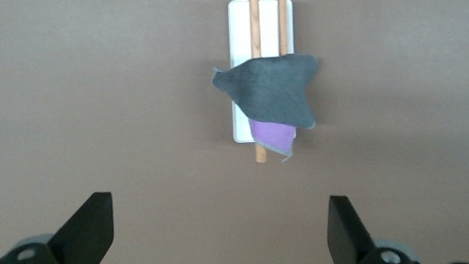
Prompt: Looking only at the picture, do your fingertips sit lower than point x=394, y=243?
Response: no

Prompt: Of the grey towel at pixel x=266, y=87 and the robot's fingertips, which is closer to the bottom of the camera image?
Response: the robot's fingertips

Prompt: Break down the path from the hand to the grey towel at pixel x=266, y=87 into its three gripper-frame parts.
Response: right: 3.8 centimetres / up: 2.1 centimetres / forward: 32.8 centimetres

